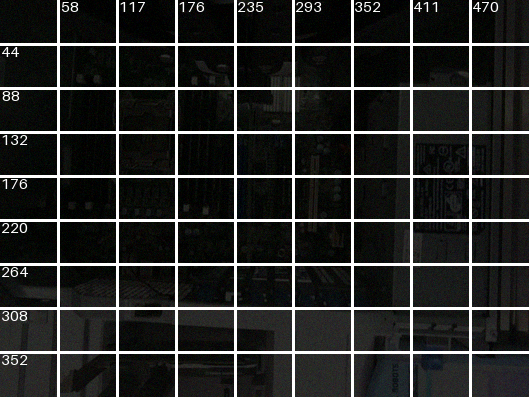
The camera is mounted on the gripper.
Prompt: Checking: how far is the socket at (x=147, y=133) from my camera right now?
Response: 384 mm

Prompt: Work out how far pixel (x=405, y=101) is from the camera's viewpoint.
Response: 234 mm

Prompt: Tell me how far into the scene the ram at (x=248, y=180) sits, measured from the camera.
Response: 372 mm

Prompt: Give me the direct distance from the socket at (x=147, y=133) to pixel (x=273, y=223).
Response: 182 mm

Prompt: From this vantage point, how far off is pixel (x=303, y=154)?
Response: 379 mm

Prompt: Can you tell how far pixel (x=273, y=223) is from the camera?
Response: 375 mm

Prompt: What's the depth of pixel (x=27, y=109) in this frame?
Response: 315 mm

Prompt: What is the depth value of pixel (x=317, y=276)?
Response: 312 mm

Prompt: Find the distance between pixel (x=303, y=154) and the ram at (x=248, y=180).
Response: 69 mm

